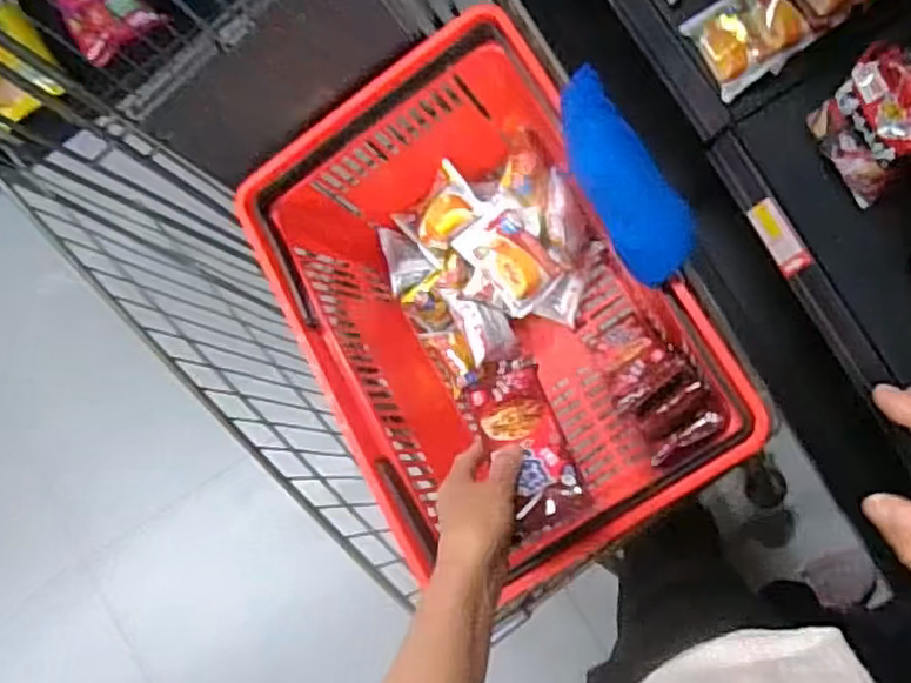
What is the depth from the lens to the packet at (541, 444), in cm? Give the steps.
Opposite edges: (494, 364), (556, 524)
True size across the line of sight ≈ 14.2 cm
Apparent size = √((556 − 494)² + (524 − 364)²) = 172 px
Focal length ≈ 770 px
Depth = focal length × true size ÷ apparent size = 770 × 14.2 ÷ 172 = 63.6 cm
